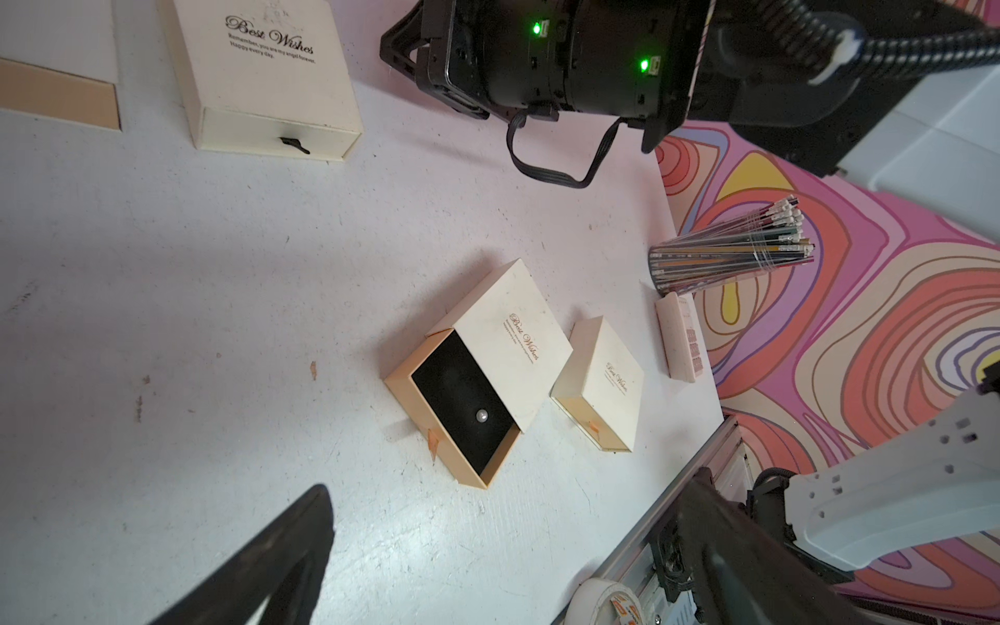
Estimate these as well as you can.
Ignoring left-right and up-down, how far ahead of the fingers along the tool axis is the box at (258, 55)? Something like 5.9 in.
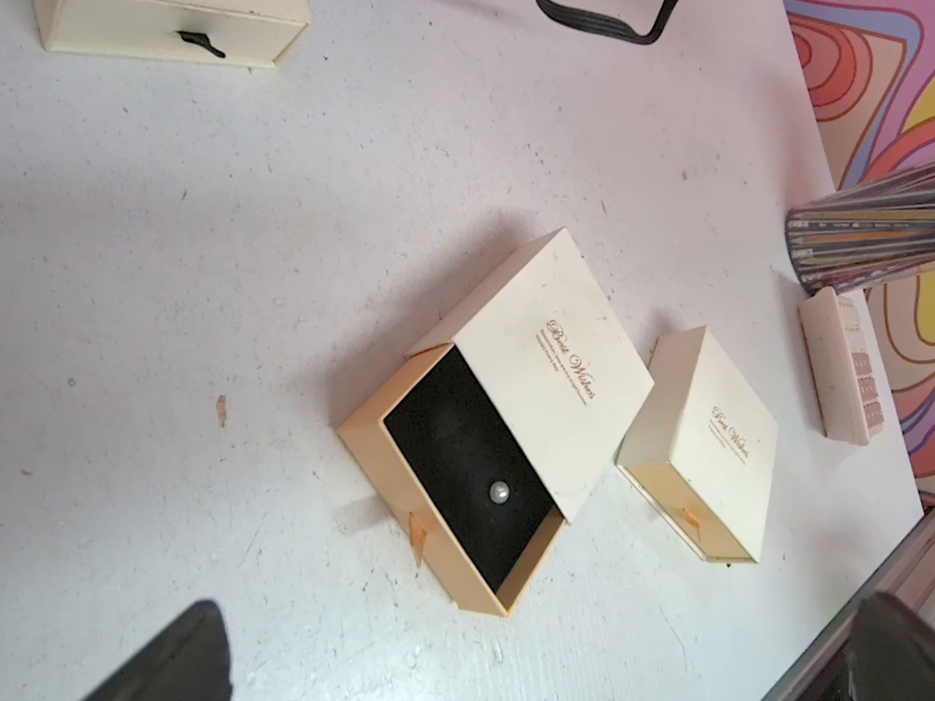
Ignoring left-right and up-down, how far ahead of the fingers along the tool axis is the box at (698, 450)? Something like 7.8 in.
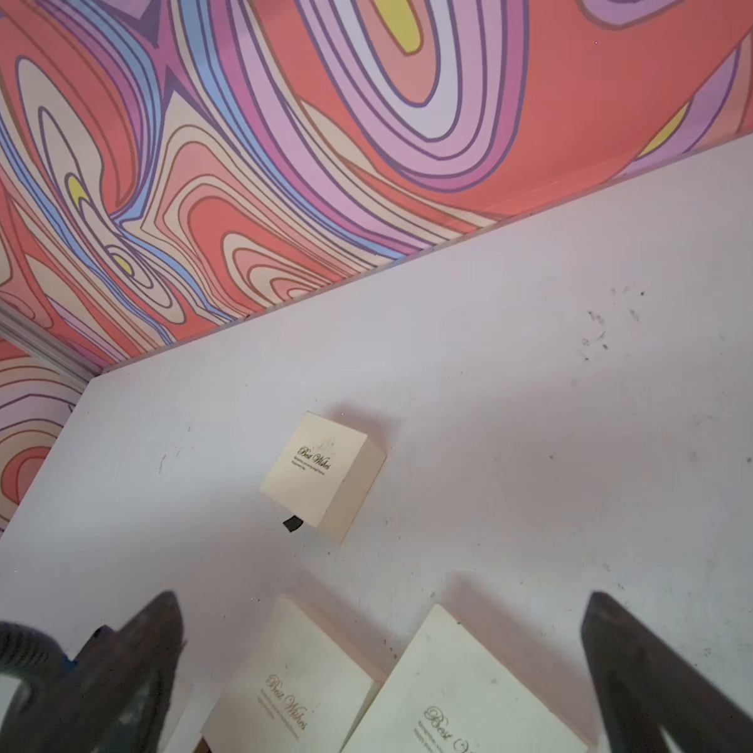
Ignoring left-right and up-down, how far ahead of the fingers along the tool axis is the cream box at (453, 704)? Something like 2.5 in.
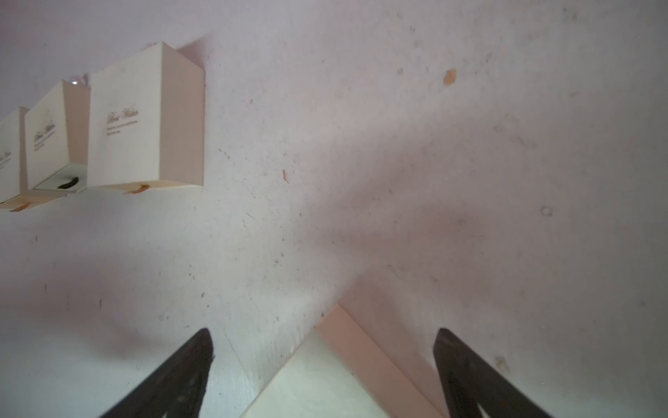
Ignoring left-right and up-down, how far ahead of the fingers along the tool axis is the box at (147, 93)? Something like 4.9 in.
